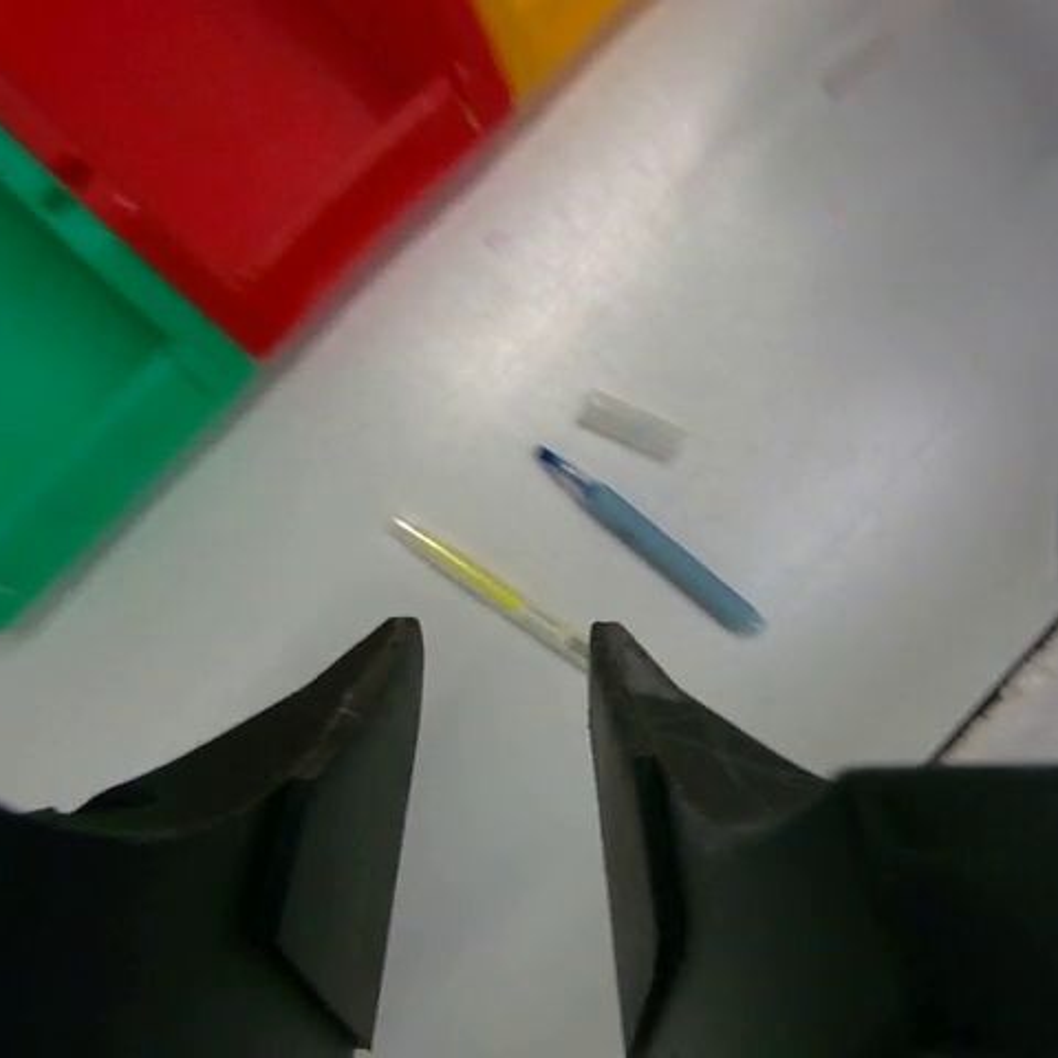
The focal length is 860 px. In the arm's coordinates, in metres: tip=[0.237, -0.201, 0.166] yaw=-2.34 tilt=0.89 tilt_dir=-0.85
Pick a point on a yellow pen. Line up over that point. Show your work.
Yellow pen: pixel (488, 591)
Going straight down, the gripper lands at: (478, 584)
Error right in the image ≈ 0.004 m
Error up in the image ≈ -0.002 m
Image right, in the arm's axes = (cos(yaw), sin(yaw)) = (cos(-2.34), sin(-2.34)) = (-0.696, -0.718)
Image up, in the arm's axes = (-sin(yaw), cos(yaw)) = (0.718, -0.696)
Move = error right · image right + error up · image up = 0.004 · (-0.696, -0.718) + (-0.002) · (0.718, -0.696) = (-0.004, -0.001) m
Target = tip + move = (0.237, -0.201) + (-0.004, -0.001) = (0.233, -0.202) m
Distance to move = √((-0.004)² + (-0.001)²) = 0.004 m
Lined up before the move (within 0.02 m)? 0.004 < 0.02, so yes
